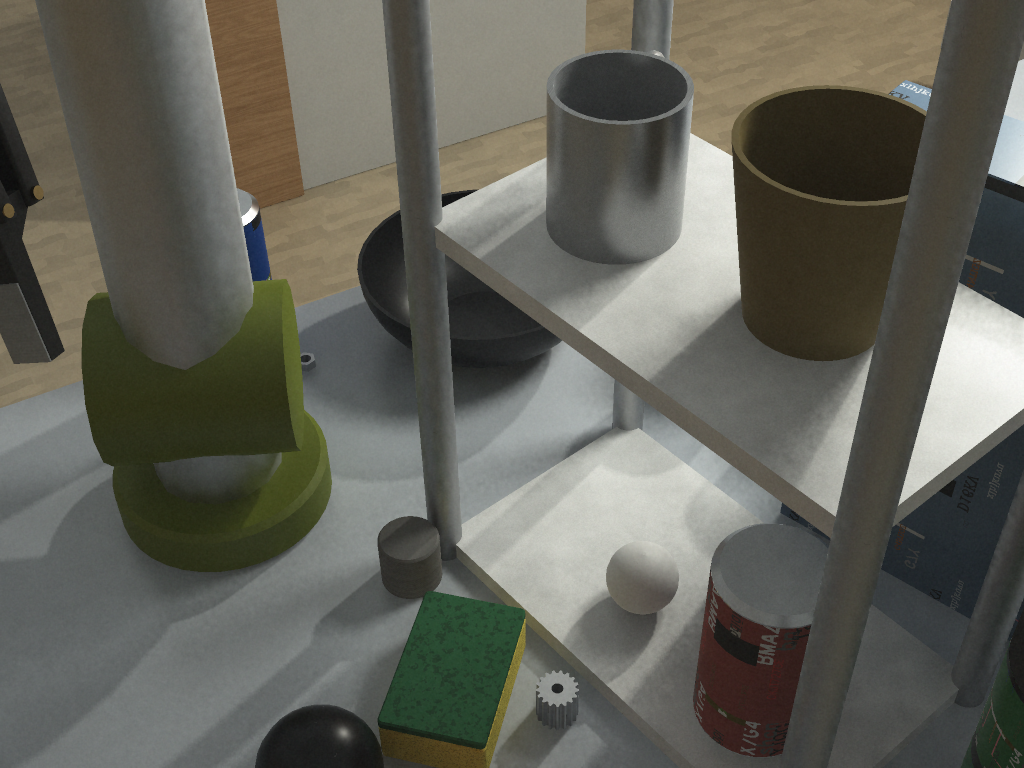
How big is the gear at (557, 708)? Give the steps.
Real size ≈ 3.1 cm
Endpoints: (557, 673), (557, 730)
Size in pixels = 730 - 673 = 57 px
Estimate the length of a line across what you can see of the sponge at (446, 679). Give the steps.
Real size ≈ 6.4 cm
Endpoints: (398, 665), (509, 699)
Size in pixels = √((509 - 398)² + (699 - 665)²) = 116 px
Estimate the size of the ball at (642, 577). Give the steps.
Real size ≈ 4.1 cm
Endpoints: (642, 541), (642, 613)
Size in pixels = 613 - 541 = 72 px
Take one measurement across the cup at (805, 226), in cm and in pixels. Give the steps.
Real size ≈ 11.8 cm
Endpoints: (777, 351), (837, 86)
Size in pixels = √((837 - 777)² + (351 - 86)²) = 272 px
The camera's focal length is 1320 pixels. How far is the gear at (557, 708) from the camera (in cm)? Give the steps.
Depth = focal length · real size / size in pixels = 1320 · 3.1 / 57 = 71.8 cm
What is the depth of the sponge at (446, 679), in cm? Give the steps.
Depth = focal length · real size / size in pixels = 1320 · 6.4 / 116 = 72.8 cm
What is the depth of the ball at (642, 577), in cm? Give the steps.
Depth = focal length · real size / size in pixels = 1320 · 4.1 / 72 = 75.2 cm
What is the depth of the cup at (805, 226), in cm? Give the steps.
Depth = focal length · real size / size in pixels = 1320 · 11.8 / 272 = 57.3 cm
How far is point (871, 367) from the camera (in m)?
0.449
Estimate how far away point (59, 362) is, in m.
2.231
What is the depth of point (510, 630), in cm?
74.9
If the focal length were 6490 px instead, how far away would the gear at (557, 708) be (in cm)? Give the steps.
Depth = focal length · real size / size in pixels = 6490 · 3.1 / 57 = 353.0 cm
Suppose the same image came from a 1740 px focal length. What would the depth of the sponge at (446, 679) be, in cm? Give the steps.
Depth = focal length · real size / size in pixels = 1740 · 6.4 / 116 = 96.0 cm
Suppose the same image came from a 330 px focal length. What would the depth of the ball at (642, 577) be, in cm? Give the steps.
Depth = focal length · real size / size in pixels = 330 · 4.1 / 72 = 18.8 cm
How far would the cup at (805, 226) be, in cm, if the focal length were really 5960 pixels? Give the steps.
Depth = focal length · real size / size in pixels = 5960 · 11.8 / 272 = 258.6 cm
